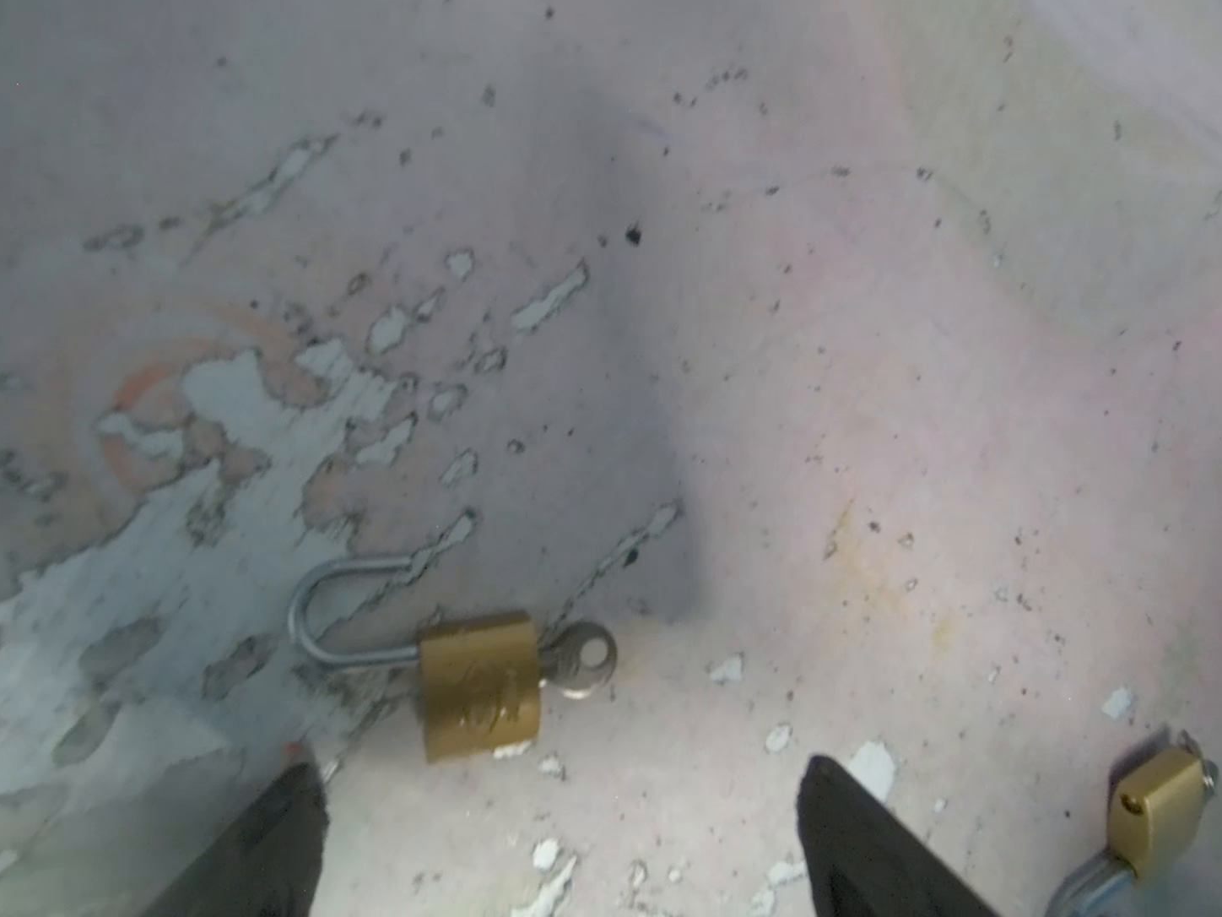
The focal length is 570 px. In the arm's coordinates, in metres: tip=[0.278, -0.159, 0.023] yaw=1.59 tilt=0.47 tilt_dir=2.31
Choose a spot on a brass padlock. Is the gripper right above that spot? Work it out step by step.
Brass padlock: at (478, 686)
Going straight down, the gripper lands at: (520, 730)
Gap right in the image: about -0.010 m
Gap up in the image: about 0.014 m
Image right, in the arm's axes = (cos(yaw), sin(yaw)) = (cos(1.59), sin(1.59)) = (-0.019, 1.000)
Image up, in the arm's axes = (-sin(yaw), cos(yaw)) = (-1.000, -0.019)
Move = gap right * image right + gap up * image up = -0.010 * (-0.019, 1.000) + 0.014 * (-1.000, -0.019) = (-0.014, -0.010) m
Goal = tip + move = (0.278, -0.159) + (-0.014, -0.010) = (0.264, -0.169) m
Distance to move = sqrt((-0.014)^2 + (-0.010)^2) = 0.017 m
Lined up (within 0.02 m)? 0.017 < 0.02, so yes
